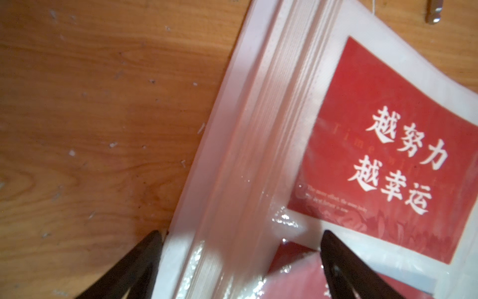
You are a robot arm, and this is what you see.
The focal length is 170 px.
Question: what correction lines the end effector up with the red card @ (387, 177)? horizontal and vertical
A: left by 9.6 cm, then up by 2.3 cm B: left by 9.6 cm, then down by 2.3 cm C: right by 9.6 cm, then up by 2.3 cm D: right by 9.6 cm, then down by 2.3 cm
Answer: C

Question: Question for the scene: gripper goes 1.1 cm ahead in its facing direction — is the red card @ (387, 177) still beyond it?
A: No B: Yes
Answer: B

